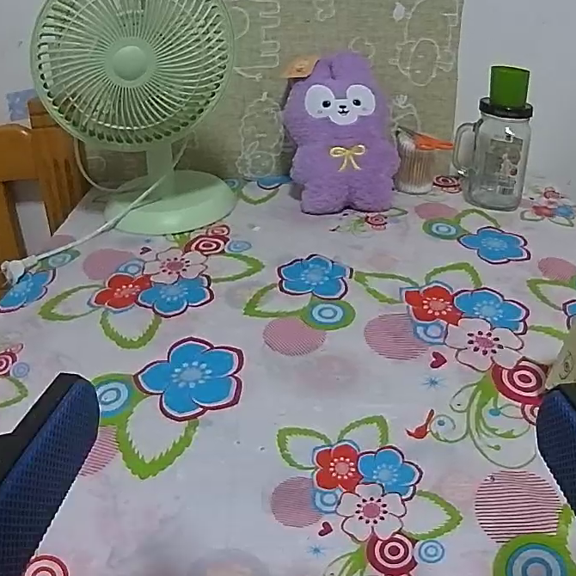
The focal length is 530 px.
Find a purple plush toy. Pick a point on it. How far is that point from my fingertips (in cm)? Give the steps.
Where the fingertips would meet: at (313, 366), depth ≈ 13.1 cm
Purple plush toy: at (344, 164), depth ≈ 65.2 cm
Ahead = object depth - fingertip depth = 65.2 - 13.1 = 52.1 cm
Right of the fingertips ≈ 3.7 cm
Down from the fingertips ≈ -11.3 cm
Distance = sqrt(ahead^2 + right^2 + down^2) = sqrt(52.1^2 + 3.7^2 + (-11.3)^2) = 53.4 cm
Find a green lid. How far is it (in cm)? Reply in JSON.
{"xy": [506, 78], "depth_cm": 62.5}
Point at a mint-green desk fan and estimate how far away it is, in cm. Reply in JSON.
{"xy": [134, 36], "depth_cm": 48.0}
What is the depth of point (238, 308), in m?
0.483
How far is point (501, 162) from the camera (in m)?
0.662
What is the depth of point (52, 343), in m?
0.416
